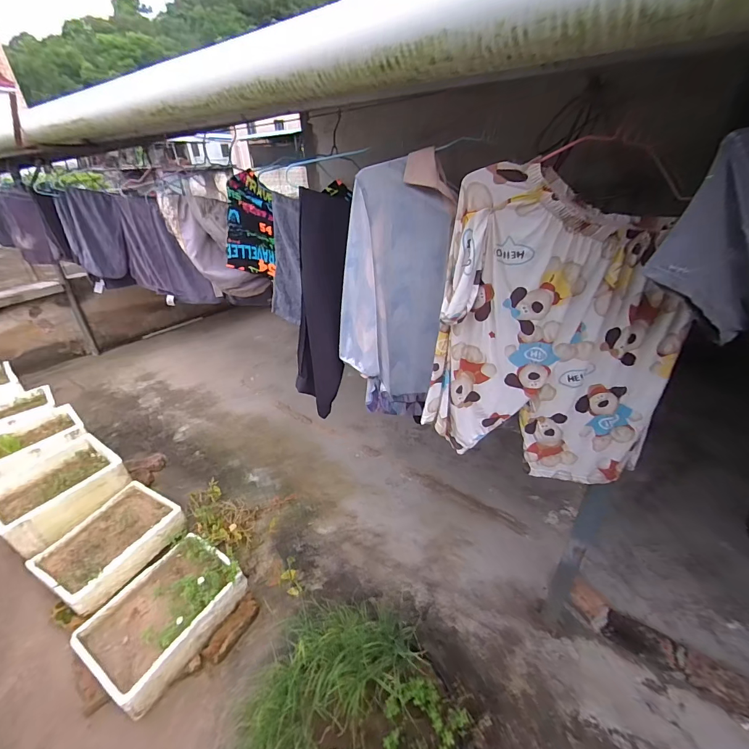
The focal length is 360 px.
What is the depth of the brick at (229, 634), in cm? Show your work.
Edge pixels: (255, 599), (206, 662)
True size ≈ 30.6 cm
Size in the image = √((255 − 206)² + (662 − 599)²) = 80 px
Depth = focal length × true size / size in the image = 360 × 30.6 / 80 = 137.7 cm
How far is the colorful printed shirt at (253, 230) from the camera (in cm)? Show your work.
Edge pixels: (250, 169), (250, 272)
True size ≈ 29.3 cm
Size in the image = 272 − 169 = 103 px
Depth = focal length × true size / size in the image = 360 × 29.3 / 103 = 102.4 cm
